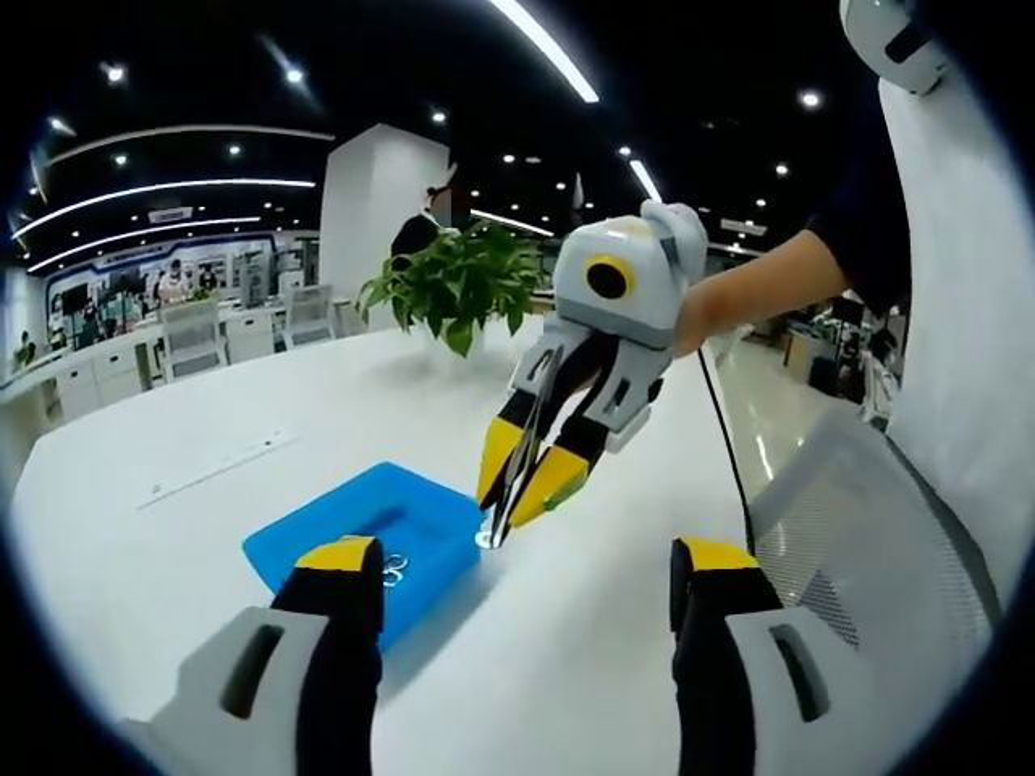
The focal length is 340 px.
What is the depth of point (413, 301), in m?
0.641
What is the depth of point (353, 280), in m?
2.984
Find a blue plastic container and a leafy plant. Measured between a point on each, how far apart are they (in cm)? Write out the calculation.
Blue plastic container: at (422, 521), depth ≈ 29.2 cm
Leafy plant: at (479, 274), depth ≈ 63.5 cm
Gap across the image ≈ 34.7 cm
Depth gap = 63.5 − 29.2 = 34.3 cm
Total distance = √(gap across the image² + depth gap²) = √(34.7² + 34.3²) = 48.8 cm
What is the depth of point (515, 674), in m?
0.159
